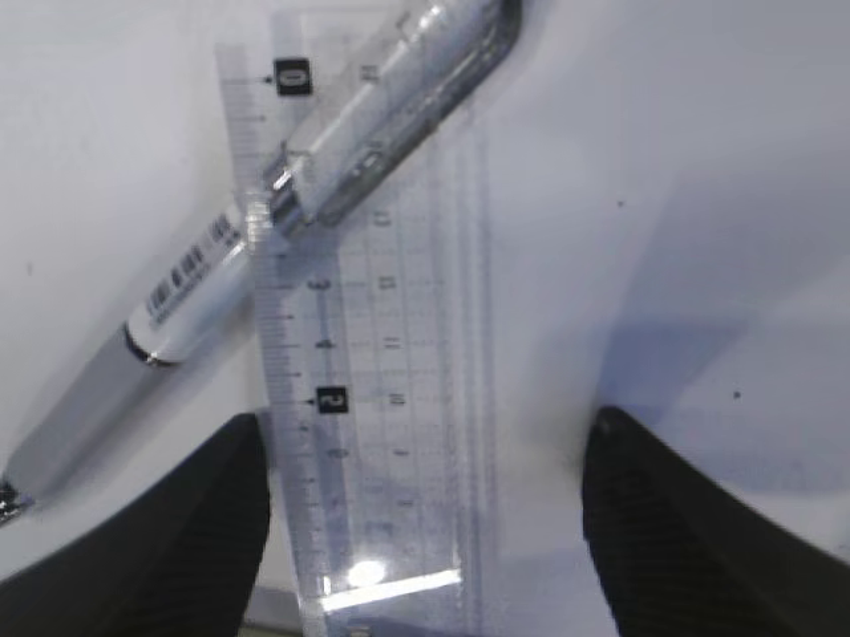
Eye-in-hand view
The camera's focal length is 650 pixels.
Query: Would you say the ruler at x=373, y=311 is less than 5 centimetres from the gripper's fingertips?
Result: Yes
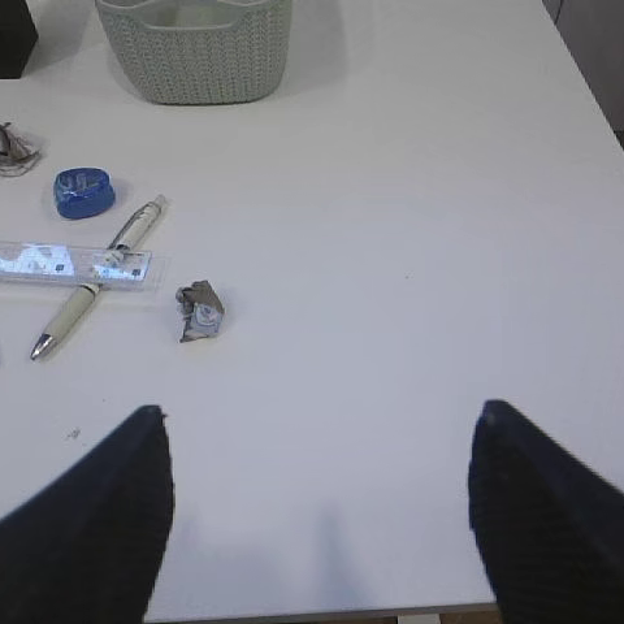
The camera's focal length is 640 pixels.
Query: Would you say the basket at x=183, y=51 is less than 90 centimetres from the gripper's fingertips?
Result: Yes
